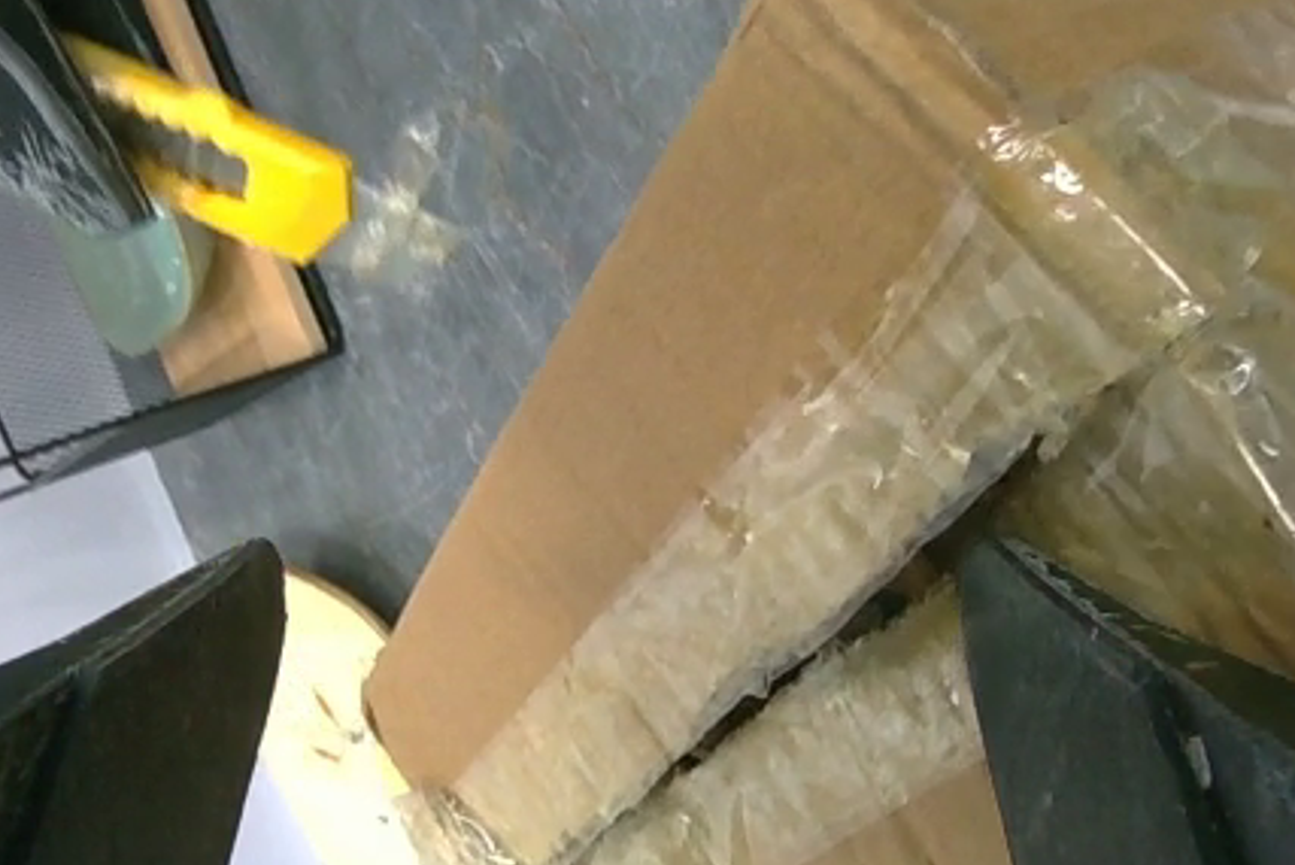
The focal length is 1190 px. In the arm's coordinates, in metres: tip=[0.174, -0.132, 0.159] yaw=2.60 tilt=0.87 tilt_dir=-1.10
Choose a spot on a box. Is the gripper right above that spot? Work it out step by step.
Box: pixel (917, 19)
Going straight down, the gripper lands at: (712, 519)
Error right in the image ≈ 0.023 m
Error up in the image ≈ 0.066 m
Image right, in the arm's axes = (cos(yaw), sin(yaw)) = (cos(2.60), sin(2.60)) = (-0.857, 0.516)
Image up, in the arm's axes = (-sin(yaw), cos(yaw)) = (-0.516, -0.857)
Move = error right × image right + error up × image up = 0.023 × (-0.857, 0.516) + 0.066 × (-0.516, -0.857) = (-0.054, -0.045) m
New position = tip + move = (0.174, -0.132) + (-0.054, -0.045) = (0.120, -0.177) m
Distance to move = √((-0.054)² + (-0.045)²) = 0.070 m
Lined up (within 0.02 m)? 0.070 ≥ 0.02, so no
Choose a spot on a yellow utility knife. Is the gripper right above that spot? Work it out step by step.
Yellow utility knife: pixel (265, 186)
Going straight down, the gripper lands at: (712, 519)
Error right in the image ≈ -0.093 m
Error up in the image ≈ 0.030 m
Image right, in the arm's axes = (cos(yaw), sin(yaw)) = (cos(2.60), sin(2.60)) = (-0.857, 0.516)
Image up, in the arm's axes = (-sin(yaw), cos(yaw)) = (-0.516, -0.857)
Move = error right × image right + error up × image up = -0.093 × (-0.857, 0.516) + 0.030 × (-0.516, -0.857) = (0.064, -0.074) m
New position = tip + move = (0.174, -0.132) + (0.064, -0.074) = (0.238, -0.206) m
Distance to move = √(0.064² + (-0.074)²) = 0.098 m
Lined up (within 0.02 m)? 0.098 ≥ 0.02, so no
